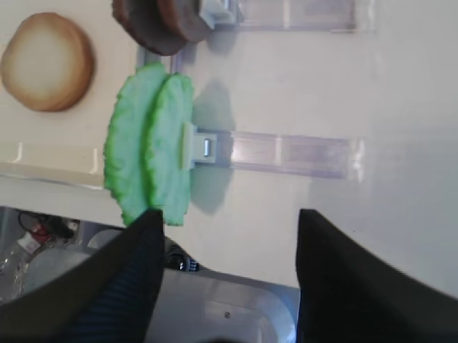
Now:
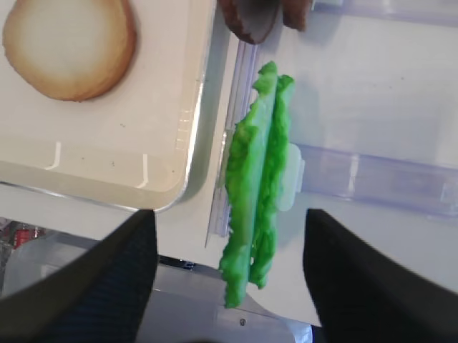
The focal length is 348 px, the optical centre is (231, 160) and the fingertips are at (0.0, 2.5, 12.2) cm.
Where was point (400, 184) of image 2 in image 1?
[292, 154]
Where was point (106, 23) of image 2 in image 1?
[69, 52]
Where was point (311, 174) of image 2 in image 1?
[225, 151]
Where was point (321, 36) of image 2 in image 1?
[226, 48]
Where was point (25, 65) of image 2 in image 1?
[16, 87]
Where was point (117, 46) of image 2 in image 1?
[76, 68]
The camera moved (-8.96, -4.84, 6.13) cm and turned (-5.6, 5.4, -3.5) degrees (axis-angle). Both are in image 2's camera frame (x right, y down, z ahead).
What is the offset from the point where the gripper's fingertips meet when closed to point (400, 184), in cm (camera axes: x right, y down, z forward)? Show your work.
In image 1: (292, 154)
Lens distortion: small
Without the rotation = (292, 154) rotated by (5.6, -5.4, 3.5) degrees = (260, 123)
Shift in x = 260 - 400 = -140 px
Pixels from centre = 260 - 231 = 29 px
Depth = (focal length · move right - pixels from centre · move ahead) / shift = (348 · (-8.96) - 29 · 6.13) / (-140) = (-3118.08 - 177.77) / (-140) = -3295.85 / (-140) = 23.5 cm
Right of the camera = (x - centre x) · depth / focal length = (400 - 231) · 23.5 / 348 = 11.4 cm
Down from the camera = (y - centre y) · depth / focal length = (184 - 160) · 23.5 / 348 = 1.6 cm
Offset = (right, down, depth) - fingertips = (11.4, 1.6, 23.5) - (0.0, 2.5, 12.2) = (11.4, -0.9, 11.3) cm
Is that point where the fingertips would close? no
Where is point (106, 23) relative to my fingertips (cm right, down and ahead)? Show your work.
In image 1: (69, 52)
Lens distortion: small
Without the rotation = (69, 52) rotated by (5.6, -5.4, 3.5) degrees = (29, -5)
Shift in x = 29 - 106 = -77 px
Pixels from centre = 29 - 231 = -202 px
Depth = (focal length · move right - pixels from centre · move ahead) / shift = (348 · (-8.96) - (-202) · 6.13) / (-77) = (-3118.08 - (-1238.26)) / (-77) = -1879.82 / (-77) = 24.4 cm
Right of the camera ≈ -8.6 cm
Down from the camera ≈ -9.5 cm
Offset = (right, down, depth) - fingertips = (-8.6, -9.5, 24.4) - (0.0, 2.5, 12.2) = (-8.6, -12.0, 12.2) cm
Is that point where the fingertips would close? no
